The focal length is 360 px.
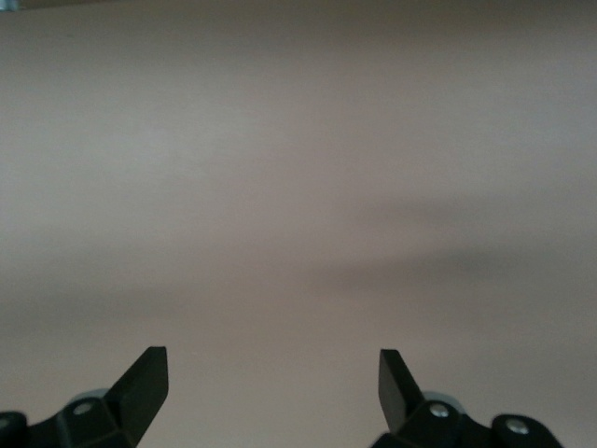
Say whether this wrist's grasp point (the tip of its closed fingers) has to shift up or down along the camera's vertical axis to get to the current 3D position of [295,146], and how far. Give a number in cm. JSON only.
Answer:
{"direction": "up", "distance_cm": 15.8}

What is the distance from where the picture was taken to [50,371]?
0.512 meters

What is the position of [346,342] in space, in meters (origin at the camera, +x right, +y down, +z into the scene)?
(0.061, 0.157, 0.485)

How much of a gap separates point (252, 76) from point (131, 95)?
0.505ft

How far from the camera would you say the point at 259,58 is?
0.432m

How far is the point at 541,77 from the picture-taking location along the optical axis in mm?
422

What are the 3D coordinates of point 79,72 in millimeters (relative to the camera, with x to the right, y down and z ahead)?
(-275, -190, 444)

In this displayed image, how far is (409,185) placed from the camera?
449 mm

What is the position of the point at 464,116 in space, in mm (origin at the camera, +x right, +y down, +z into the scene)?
(197, -132, 433)

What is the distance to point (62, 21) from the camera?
436mm

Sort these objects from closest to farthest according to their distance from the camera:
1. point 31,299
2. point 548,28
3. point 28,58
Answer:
point 548,28 → point 28,58 → point 31,299

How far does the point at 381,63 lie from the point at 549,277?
345mm

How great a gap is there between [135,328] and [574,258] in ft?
1.920

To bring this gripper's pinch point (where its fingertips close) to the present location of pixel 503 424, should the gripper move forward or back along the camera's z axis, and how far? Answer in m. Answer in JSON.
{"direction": "back", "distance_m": 0.067}

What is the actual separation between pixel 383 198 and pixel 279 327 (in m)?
0.219

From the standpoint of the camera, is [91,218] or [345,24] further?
[91,218]

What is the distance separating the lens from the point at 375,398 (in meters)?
0.497

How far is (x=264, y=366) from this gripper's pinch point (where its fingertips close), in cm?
36.1

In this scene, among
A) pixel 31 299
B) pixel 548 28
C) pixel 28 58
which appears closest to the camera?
pixel 548 28

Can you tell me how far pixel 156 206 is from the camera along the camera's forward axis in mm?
467

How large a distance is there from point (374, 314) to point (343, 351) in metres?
0.067

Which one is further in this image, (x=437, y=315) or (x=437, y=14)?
(x=437, y=315)

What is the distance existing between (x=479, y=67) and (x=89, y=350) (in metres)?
0.631

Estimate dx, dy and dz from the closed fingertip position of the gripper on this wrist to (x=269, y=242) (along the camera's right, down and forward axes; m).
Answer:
(-0.030, -0.038, 0.304)

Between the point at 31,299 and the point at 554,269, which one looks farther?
the point at 31,299

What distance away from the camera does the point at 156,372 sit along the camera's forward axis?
0.138m

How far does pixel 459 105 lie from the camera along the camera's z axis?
43.1 cm
